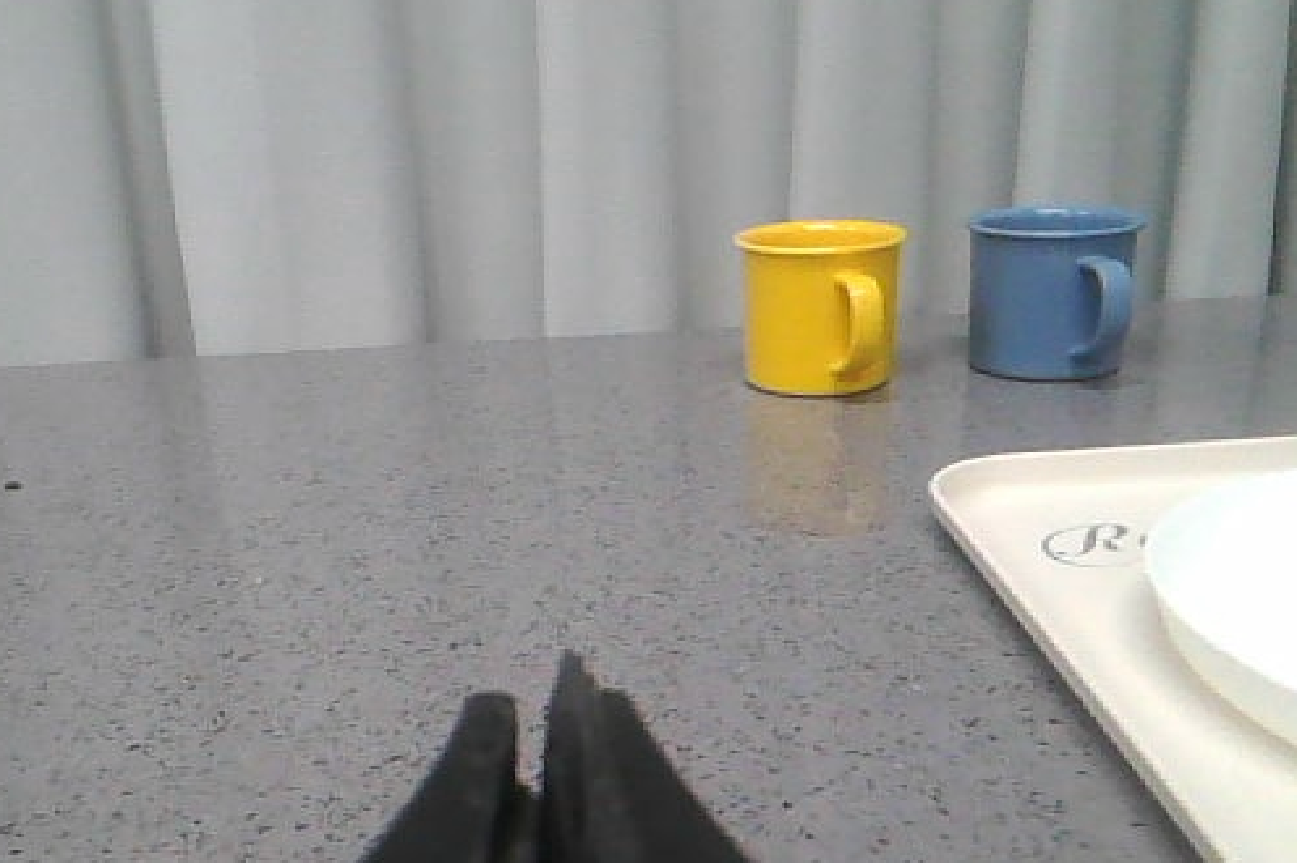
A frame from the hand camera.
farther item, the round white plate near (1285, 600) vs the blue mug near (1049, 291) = blue mug
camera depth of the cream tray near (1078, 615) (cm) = 35.5
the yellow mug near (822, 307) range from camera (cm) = 56.5
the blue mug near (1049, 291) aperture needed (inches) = 2.8
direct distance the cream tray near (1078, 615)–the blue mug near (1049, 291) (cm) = 25.1
